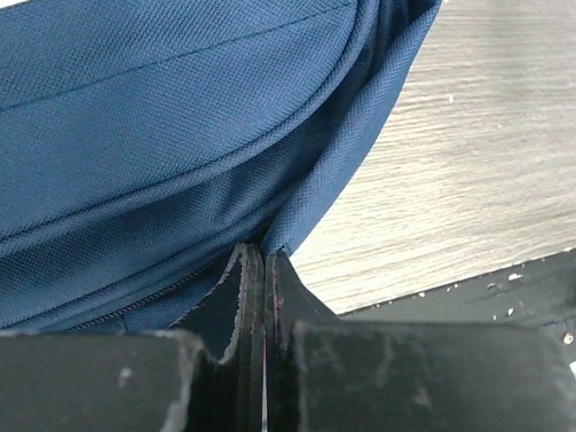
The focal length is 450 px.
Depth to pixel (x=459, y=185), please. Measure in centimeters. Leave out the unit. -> 30.9
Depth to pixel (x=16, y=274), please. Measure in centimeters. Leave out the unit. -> 14.4
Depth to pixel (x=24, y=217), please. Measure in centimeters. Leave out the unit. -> 13.8
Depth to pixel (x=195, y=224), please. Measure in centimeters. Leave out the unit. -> 15.9
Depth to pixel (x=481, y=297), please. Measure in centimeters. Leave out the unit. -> 33.9
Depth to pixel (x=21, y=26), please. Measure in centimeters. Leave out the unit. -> 12.4
